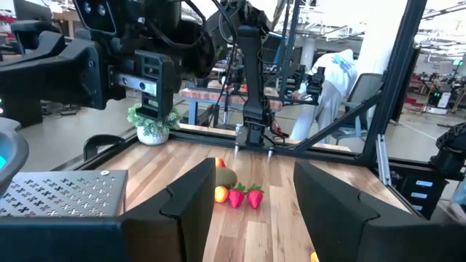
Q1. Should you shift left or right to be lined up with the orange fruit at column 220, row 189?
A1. left

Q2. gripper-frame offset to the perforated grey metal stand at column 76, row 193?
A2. left: 17.3 cm, then down: 8.5 cm, then forward: 10.7 cm

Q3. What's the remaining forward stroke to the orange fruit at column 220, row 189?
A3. approximately 31.8 cm

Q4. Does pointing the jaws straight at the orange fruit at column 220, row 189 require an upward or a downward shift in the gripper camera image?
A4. down

